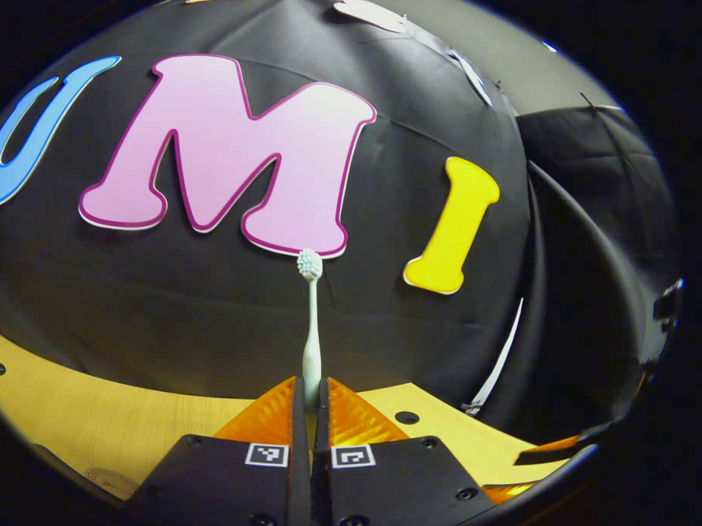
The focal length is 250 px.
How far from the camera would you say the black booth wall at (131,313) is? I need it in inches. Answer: About 8.5 in.
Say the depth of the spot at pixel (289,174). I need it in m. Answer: Its depth is about 0.284 m.
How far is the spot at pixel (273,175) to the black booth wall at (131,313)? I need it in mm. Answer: Estimated: 278 mm.
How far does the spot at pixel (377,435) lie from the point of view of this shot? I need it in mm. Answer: It's about 73 mm away.
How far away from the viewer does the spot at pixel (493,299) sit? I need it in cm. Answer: The depth is 57.4 cm.
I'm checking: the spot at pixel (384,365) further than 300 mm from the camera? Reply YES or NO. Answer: YES
